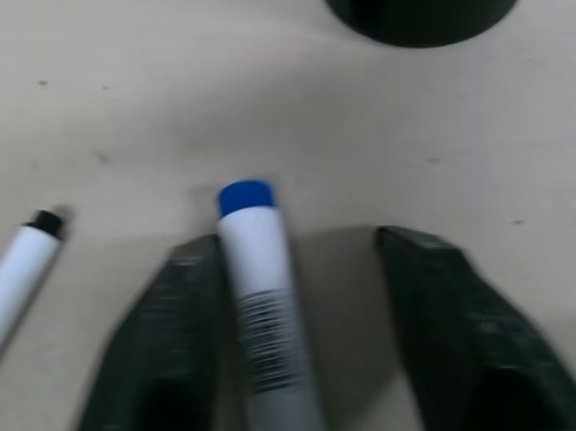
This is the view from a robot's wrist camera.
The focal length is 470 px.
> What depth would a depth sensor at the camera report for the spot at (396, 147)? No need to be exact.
12 cm, roughly.
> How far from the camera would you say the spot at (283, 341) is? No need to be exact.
Roughly 9 cm.
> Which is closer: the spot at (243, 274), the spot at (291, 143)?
The closer one is the spot at (243, 274).
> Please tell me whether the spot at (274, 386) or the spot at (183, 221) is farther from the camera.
I think the spot at (183, 221).
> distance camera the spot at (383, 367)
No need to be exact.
10 cm.
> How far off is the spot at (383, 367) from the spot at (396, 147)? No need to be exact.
Straight line: 5 cm.
